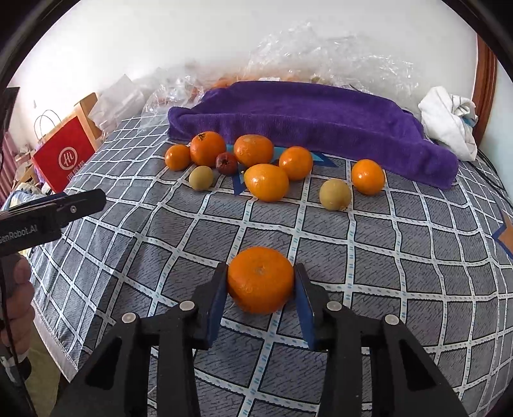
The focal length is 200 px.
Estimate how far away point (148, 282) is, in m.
0.12
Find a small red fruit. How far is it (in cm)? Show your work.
Location: (225, 161)
Edge pixels: (215, 164), (237, 163)
Apparent span = √((237 - 215)² + (164 - 163)²) = 22 px
Real span ≈ 2.2 cm
Distance from the camera = focal length · real span / apparent span = 200 · 2.2 / 22 = 20.0 cm
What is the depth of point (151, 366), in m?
0.09
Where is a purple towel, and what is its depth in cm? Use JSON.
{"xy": [276, 107], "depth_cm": 30.5}
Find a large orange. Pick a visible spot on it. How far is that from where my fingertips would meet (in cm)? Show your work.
Where the fingertips would meet: at (261, 272), depth ≈ 12.9 cm
Large orange: at (260, 275), depth ≈ 9.9 cm
Ahead = object depth - fingertip depth = 9.9 - 12.9 = -3.0 cm
Right of the fingertips ≈ -0.1 cm
Down from the fingertips ≈ -0.7 cm
Total distance = √(ahead² + right² + down²) = √((-3.0)² + (-0.1)² + (-0.7)²) = 3.1 cm
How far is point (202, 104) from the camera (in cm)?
27.2
